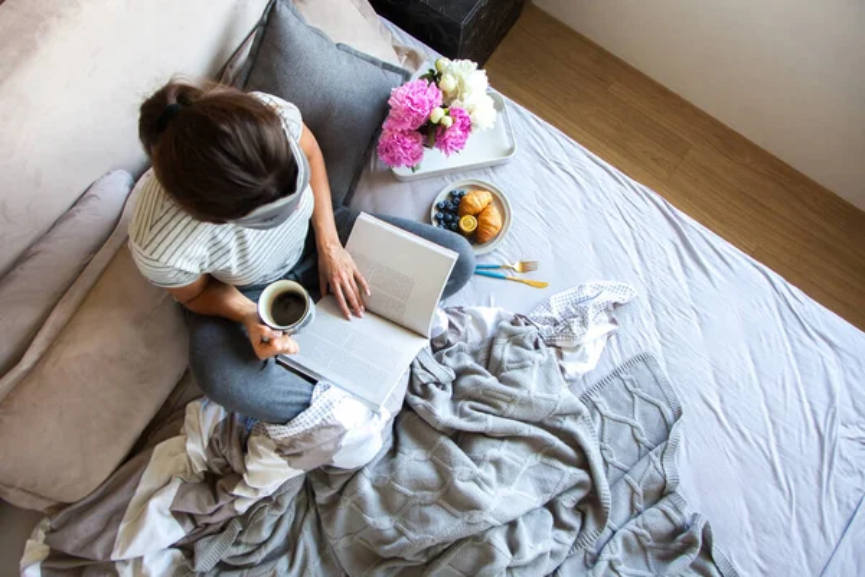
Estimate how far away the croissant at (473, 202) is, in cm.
135.9
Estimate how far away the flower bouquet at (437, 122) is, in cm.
127.0
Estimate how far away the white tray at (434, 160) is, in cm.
145.8
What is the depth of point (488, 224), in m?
1.36
